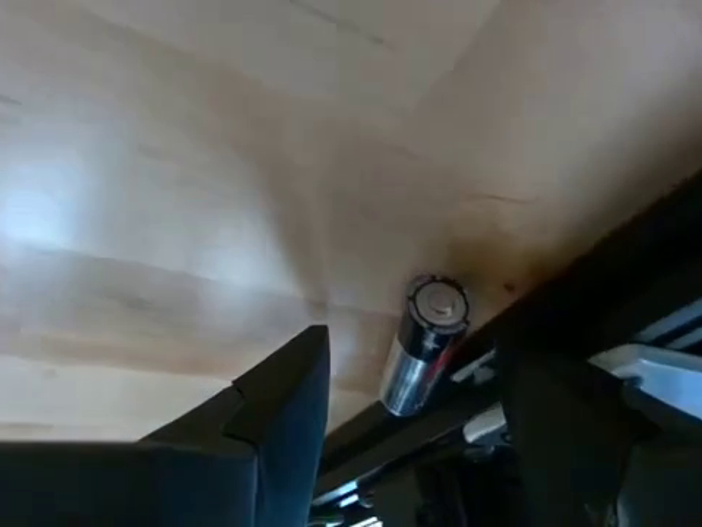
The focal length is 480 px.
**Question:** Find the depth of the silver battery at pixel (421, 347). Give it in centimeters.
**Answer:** 10.5 cm.

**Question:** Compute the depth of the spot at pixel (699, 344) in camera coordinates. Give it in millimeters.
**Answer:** 100 mm.

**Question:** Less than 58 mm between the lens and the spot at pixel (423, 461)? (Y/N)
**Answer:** N.

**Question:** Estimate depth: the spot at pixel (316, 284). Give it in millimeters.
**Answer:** 100 mm.

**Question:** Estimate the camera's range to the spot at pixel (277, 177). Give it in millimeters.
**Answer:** 76 mm.

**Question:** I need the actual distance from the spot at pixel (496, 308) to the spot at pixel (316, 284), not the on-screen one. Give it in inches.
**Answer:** 1.8 in.

